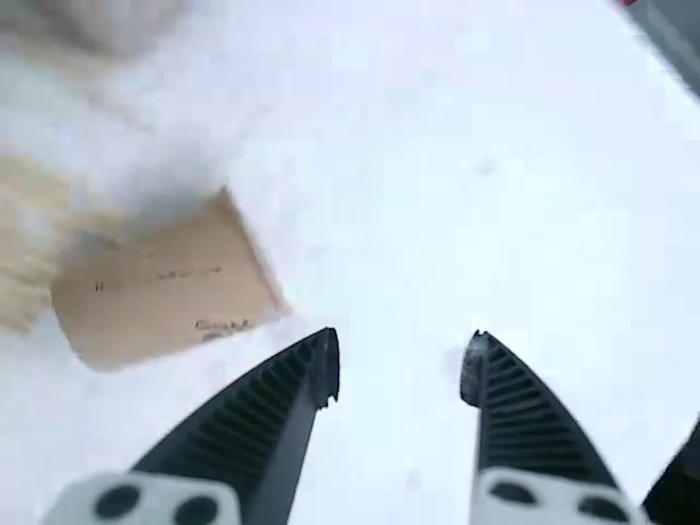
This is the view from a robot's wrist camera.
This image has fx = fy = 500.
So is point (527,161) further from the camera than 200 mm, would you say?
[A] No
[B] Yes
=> [B]
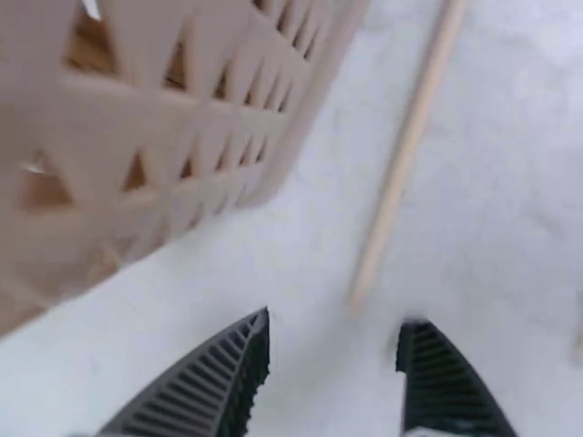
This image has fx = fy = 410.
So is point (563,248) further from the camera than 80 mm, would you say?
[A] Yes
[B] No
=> [A]
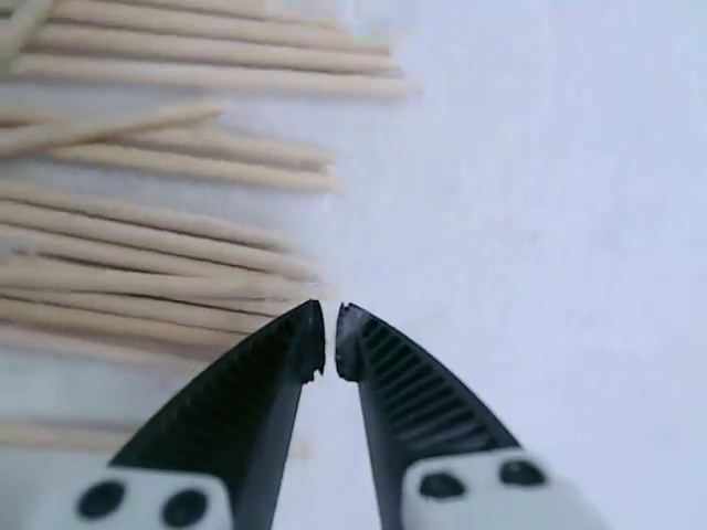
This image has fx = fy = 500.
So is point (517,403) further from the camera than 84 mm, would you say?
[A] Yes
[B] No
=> [A]
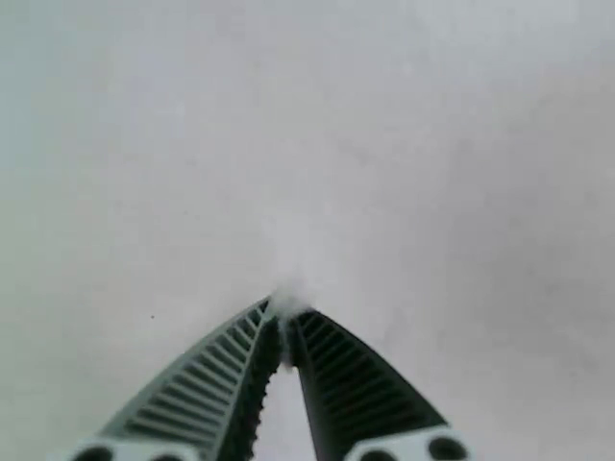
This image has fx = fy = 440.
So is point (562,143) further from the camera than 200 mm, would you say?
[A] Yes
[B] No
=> [B]
